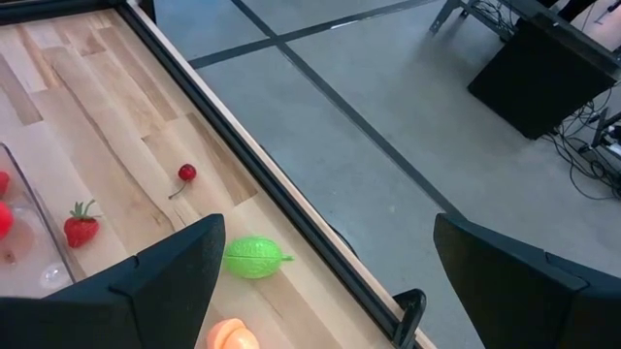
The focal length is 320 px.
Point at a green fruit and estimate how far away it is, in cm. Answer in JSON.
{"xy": [253, 257], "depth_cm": 36.1}
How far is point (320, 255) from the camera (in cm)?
42.8
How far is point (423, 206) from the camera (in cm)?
166.4
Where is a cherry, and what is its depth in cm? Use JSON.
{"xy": [186, 174], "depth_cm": 42.2}
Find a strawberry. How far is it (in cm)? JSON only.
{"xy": [81, 224], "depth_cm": 34.3}
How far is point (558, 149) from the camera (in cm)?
231.0
